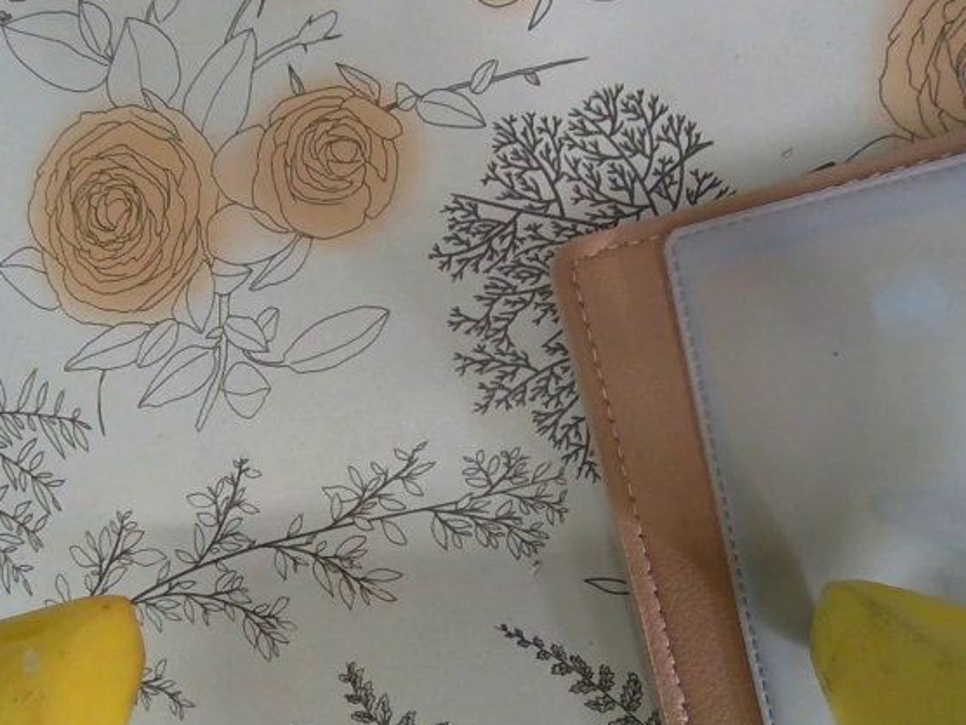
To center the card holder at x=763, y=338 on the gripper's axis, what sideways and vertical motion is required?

Right by 4.3 cm, then up by 3.2 cm.

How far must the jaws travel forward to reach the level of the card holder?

About 2.5 cm.

